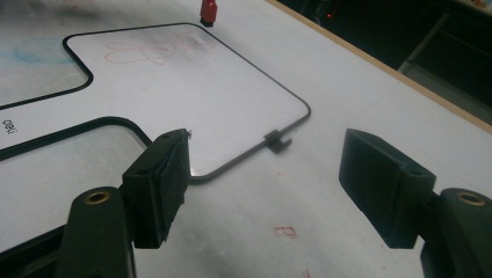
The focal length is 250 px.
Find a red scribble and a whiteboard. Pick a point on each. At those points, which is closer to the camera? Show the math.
Red scribble: pixel (154, 52), depth ≈ 25.4 cm
Whiteboard: pixel (171, 81), depth ≈ 22.8 cm
Compare the depths: 22.8 < 25.4
Closer to the camera: whiteboard
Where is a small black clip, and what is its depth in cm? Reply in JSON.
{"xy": [275, 145], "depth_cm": 20.9}
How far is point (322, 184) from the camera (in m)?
0.194
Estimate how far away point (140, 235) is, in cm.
7.2
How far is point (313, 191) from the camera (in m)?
0.187
